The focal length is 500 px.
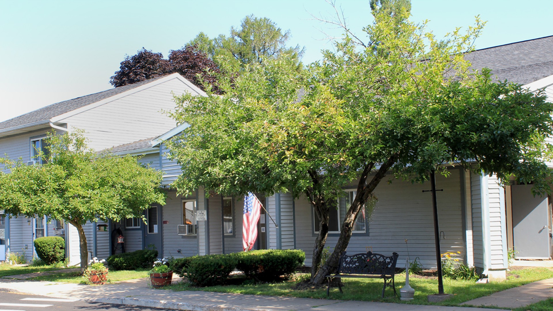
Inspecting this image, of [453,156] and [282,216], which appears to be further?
[282,216]

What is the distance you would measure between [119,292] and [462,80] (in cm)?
899

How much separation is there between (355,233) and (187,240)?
23.2 feet

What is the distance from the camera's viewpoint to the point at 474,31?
886 centimetres

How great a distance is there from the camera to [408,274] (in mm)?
9820

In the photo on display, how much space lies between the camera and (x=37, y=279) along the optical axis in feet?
51.4

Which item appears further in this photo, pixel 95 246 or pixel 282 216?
pixel 95 246

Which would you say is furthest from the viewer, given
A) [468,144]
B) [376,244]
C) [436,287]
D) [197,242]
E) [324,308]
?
[197,242]

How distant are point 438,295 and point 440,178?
174 inches

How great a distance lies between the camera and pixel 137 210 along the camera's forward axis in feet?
52.3

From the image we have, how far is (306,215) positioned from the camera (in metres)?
15.7

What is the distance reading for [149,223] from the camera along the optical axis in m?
20.1

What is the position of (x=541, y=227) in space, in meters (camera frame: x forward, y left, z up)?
(14.56, -7.64, -2.07)

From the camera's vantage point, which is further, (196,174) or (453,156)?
(196,174)

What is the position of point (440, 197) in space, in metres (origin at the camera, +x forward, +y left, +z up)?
(13.02, -4.22, -1.07)

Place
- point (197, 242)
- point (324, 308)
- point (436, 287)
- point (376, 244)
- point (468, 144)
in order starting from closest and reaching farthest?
point (468, 144) → point (324, 308) → point (436, 287) → point (376, 244) → point (197, 242)

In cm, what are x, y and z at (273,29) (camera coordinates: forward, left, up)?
(4122, 25, 1029)

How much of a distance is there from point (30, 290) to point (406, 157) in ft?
34.4

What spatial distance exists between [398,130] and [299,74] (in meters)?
3.50

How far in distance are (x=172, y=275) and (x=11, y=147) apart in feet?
46.9

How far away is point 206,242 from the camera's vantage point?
17.0 metres

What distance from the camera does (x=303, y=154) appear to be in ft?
29.5

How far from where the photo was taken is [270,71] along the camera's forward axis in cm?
1079
